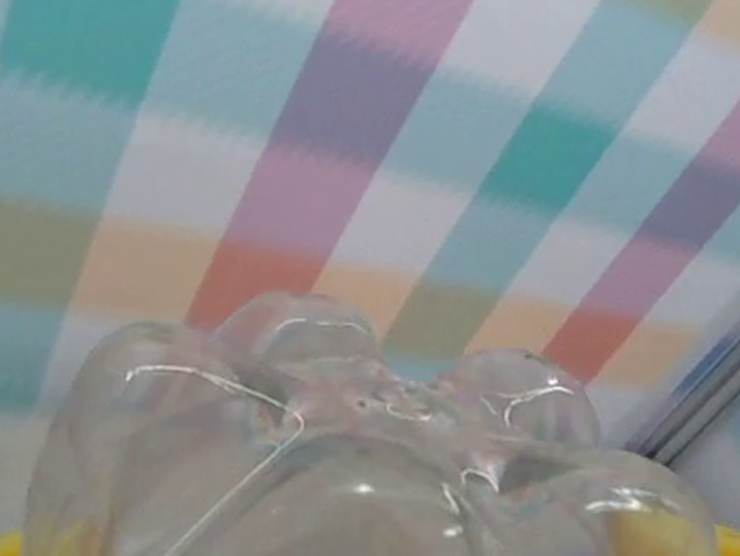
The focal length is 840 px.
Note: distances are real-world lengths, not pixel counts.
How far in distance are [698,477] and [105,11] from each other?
31.68 inches

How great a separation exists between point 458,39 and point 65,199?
0.278 m

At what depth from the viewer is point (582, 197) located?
683 millimetres

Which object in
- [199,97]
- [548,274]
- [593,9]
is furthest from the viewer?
[548,274]

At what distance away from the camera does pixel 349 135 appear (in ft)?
1.886

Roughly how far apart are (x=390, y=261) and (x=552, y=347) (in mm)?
226

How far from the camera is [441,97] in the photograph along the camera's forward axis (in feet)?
1.887

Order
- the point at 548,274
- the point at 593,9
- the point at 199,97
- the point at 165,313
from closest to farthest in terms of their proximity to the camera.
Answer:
the point at 199,97
the point at 593,9
the point at 165,313
the point at 548,274

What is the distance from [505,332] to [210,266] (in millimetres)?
294

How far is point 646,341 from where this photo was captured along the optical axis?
2.786 feet

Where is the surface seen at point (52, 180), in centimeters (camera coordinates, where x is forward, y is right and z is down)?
(52.8, -20.3, -6.2)

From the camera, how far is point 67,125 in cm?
50.6

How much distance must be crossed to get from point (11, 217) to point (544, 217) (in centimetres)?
40.3

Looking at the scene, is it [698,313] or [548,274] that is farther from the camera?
[698,313]

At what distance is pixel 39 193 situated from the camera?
53.1 centimetres

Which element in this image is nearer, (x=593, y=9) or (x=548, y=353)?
(x=593, y=9)

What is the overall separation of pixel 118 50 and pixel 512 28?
25.4 centimetres

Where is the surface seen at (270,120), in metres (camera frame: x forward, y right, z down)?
(0.548, -0.065, -0.103)

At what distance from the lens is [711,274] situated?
80.8 centimetres

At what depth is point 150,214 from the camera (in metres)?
0.569

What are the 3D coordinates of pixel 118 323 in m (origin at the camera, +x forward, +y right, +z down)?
(0.625, -0.188, 0.034)

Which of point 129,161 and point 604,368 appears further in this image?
point 604,368

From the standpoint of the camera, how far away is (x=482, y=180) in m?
0.638
